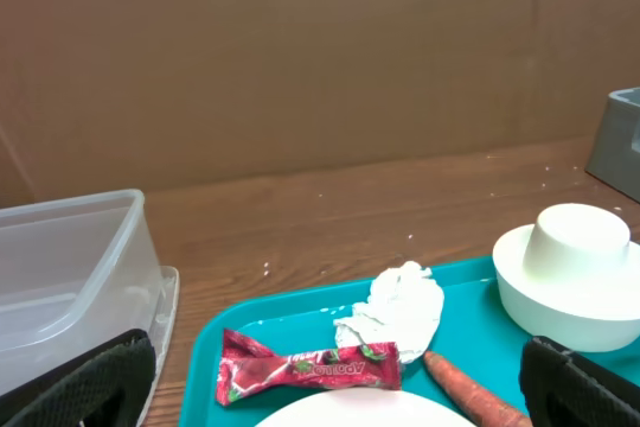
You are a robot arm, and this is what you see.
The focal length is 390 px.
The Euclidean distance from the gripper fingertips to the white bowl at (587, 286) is 9.3 inches.
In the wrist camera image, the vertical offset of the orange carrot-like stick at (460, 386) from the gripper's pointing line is 5.6 inches down.
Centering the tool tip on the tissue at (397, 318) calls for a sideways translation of 1.7 inches to the right.
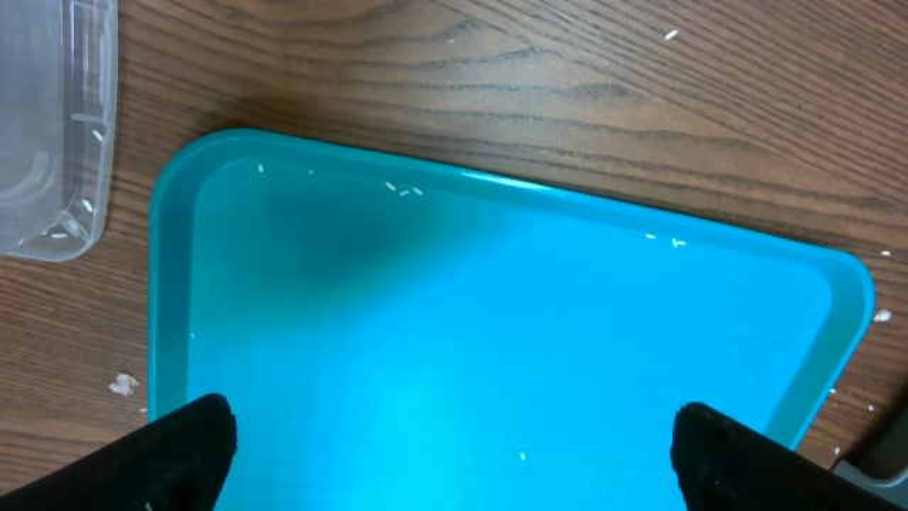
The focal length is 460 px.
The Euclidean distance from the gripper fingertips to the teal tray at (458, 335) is 7.0 inches.
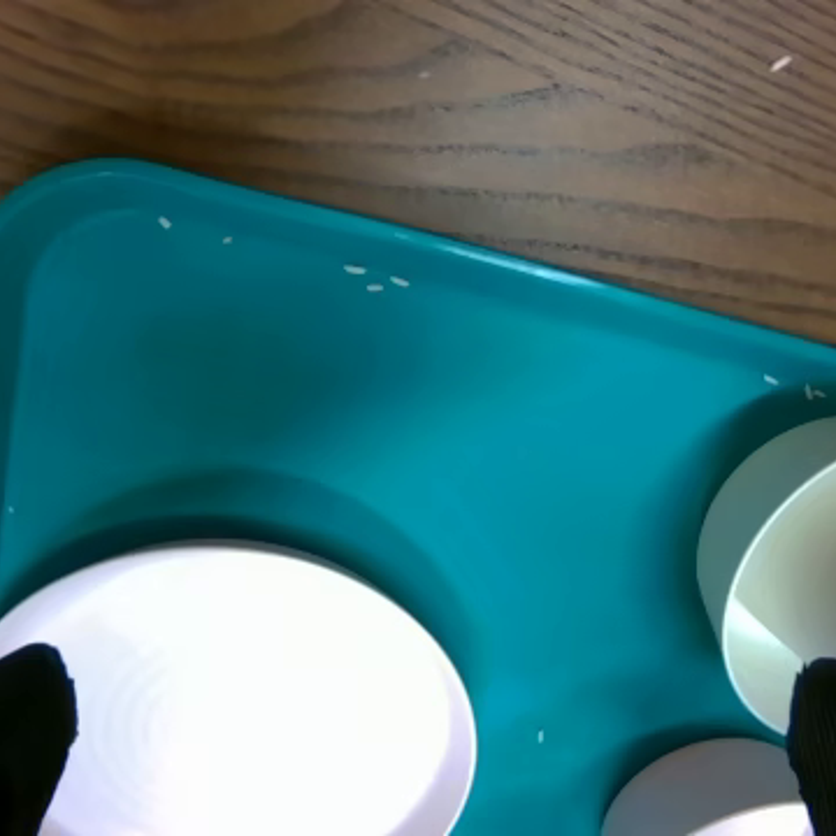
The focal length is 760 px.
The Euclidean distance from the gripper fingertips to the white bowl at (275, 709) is 8.4 inches.
